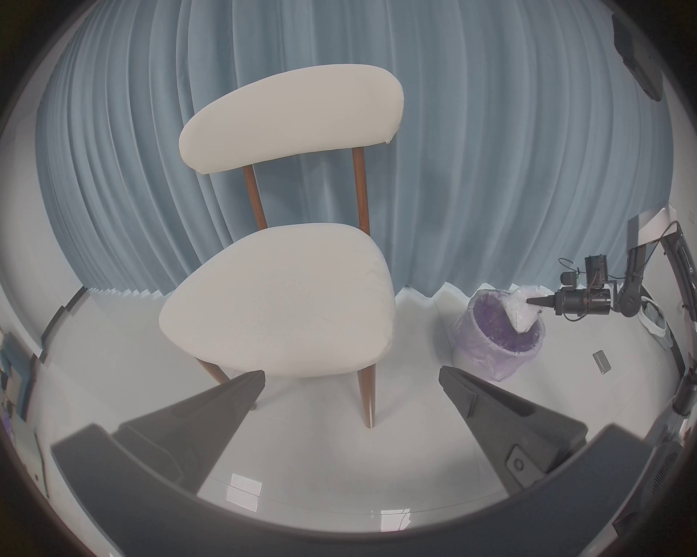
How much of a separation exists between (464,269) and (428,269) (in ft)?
0.613

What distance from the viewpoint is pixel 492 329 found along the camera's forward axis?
52.0 centimetres

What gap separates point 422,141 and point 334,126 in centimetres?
34.4

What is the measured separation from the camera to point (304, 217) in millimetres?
634

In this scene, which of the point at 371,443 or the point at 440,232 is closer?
the point at 371,443

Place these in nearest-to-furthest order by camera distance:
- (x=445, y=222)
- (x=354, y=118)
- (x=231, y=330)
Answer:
(x=231, y=330) < (x=354, y=118) < (x=445, y=222)

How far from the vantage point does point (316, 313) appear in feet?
0.776

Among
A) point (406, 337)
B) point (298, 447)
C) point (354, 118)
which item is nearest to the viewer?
point (354, 118)

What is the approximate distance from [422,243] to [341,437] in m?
0.697

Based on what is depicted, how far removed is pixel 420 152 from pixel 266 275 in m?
0.568

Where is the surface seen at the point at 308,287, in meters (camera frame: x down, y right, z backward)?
(0.013, -0.059, -0.275)

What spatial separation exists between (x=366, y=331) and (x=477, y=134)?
68.3cm

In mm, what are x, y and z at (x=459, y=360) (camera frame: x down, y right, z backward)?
(261, 350, -517)

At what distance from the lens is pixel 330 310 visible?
0.237 meters

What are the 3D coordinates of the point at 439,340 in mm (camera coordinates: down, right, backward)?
(238, 344, -656)

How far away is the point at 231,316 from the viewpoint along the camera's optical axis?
24.1 centimetres

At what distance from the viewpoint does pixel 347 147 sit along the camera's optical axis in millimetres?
342

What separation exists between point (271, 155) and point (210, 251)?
1.953 ft

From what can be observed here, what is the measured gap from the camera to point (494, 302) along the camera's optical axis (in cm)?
48.7

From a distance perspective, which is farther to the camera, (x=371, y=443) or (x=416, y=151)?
(x=416, y=151)

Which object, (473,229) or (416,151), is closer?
(416,151)

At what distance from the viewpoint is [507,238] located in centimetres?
65.0

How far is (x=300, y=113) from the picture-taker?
0.270m
